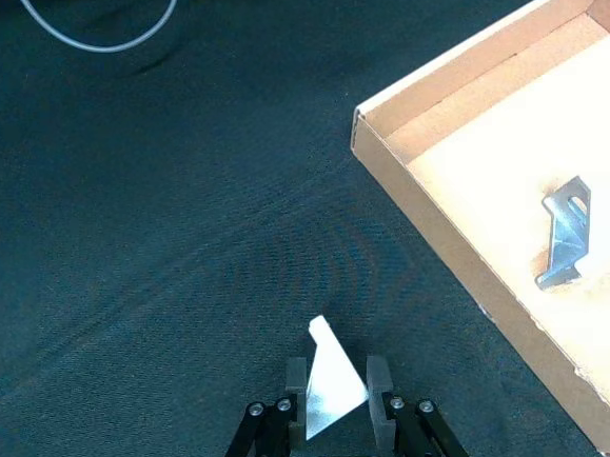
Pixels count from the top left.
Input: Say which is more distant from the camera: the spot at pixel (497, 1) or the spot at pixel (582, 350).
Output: That would be the spot at pixel (497, 1).
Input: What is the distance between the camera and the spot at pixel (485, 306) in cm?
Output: The camera is 20.9 cm from the spot at pixel (485, 306).
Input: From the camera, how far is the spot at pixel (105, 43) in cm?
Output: The depth is 27.5 cm.
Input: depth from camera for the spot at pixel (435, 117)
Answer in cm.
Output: Roughly 25.3 cm from the viewpoint.
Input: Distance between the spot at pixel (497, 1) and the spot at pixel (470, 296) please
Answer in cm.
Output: Approximately 21.3 cm.
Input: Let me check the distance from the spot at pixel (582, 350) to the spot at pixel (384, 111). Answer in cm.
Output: The distance is about 15.8 cm.
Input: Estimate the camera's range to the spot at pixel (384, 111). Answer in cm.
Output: About 22.0 cm from the camera.
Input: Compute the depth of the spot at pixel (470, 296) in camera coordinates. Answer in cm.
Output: Somewhere near 21.7 cm.
